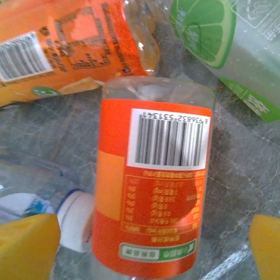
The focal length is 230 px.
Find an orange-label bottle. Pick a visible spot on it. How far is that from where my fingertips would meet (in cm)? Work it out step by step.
Where the fingertips would meet: pixel (154, 224), depth ≈ 9.3 cm
Orange-label bottle: pixel (152, 194), depth ≈ 9.6 cm
Ahead = object depth - fingertip depth = 9.6 - 9.3 = 0.3 cm
Right of the fingertips ≈ -0.1 cm
Down from the fingertips ≈ -1.2 cm
Total distance = sqrt(ahead^2 + right^2 + down^2) = sqrt(0.3^2 + (-0.1)^2 + (-1.2)^2) = 1.2 cm
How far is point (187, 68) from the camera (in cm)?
15.2
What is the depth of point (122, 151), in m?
0.096
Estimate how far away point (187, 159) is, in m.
0.097
